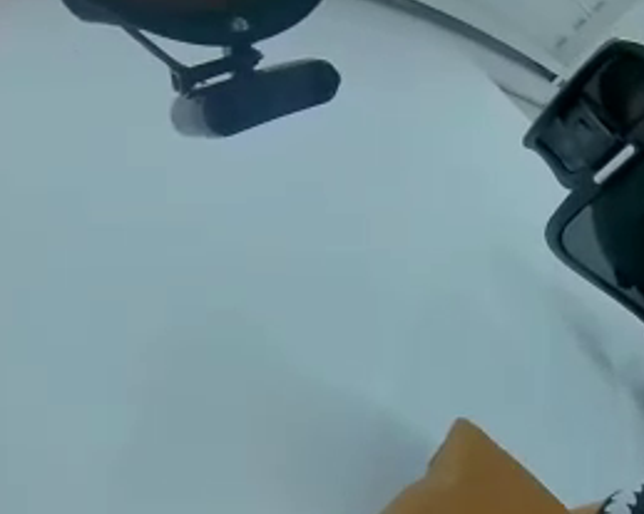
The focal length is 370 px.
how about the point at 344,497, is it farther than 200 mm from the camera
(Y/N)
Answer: Y.
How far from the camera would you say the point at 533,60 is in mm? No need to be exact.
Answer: 2757 mm.
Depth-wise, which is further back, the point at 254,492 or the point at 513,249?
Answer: The point at 513,249.
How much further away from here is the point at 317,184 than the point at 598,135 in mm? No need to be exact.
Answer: 260 mm.
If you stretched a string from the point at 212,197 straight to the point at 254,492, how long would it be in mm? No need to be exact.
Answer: 473 mm.
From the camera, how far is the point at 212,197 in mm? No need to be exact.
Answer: 692 mm.
